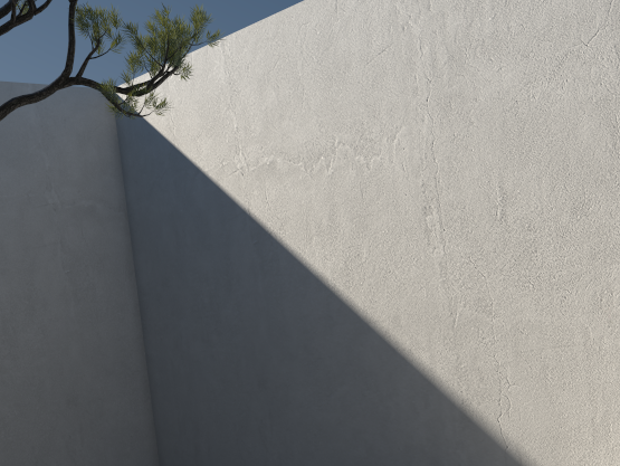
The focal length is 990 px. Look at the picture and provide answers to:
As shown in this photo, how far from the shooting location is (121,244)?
6.97 m

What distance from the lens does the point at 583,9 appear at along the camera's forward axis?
4.43 meters

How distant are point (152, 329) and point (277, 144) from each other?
1805 millimetres

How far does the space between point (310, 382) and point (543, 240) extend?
1.79 meters

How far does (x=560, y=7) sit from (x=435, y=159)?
94cm

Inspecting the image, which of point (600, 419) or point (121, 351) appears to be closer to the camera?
point (600, 419)

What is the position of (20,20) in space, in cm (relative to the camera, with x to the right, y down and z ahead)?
(-71, -52, 250)

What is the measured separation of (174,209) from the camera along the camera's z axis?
21.8 ft

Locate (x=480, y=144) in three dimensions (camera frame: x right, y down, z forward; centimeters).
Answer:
(82, -42, 483)

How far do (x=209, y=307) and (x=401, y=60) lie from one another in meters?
2.14

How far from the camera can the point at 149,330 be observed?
6.92 meters

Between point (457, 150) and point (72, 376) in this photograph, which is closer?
point (457, 150)

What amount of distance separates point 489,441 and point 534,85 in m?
1.71

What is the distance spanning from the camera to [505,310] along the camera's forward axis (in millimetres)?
4746

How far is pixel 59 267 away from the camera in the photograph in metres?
6.62

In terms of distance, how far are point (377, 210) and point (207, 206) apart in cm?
146

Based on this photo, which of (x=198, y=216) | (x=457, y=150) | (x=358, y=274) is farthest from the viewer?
(x=198, y=216)

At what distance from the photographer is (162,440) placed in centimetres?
687

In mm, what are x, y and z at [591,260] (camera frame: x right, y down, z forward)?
(1245, 126, 4412)

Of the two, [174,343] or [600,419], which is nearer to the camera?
[600,419]

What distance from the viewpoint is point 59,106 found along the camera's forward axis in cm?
680

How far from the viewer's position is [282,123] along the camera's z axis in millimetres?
5843

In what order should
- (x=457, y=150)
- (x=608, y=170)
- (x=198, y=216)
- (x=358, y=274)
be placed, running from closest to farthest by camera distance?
(x=608, y=170)
(x=457, y=150)
(x=358, y=274)
(x=198, y=216)
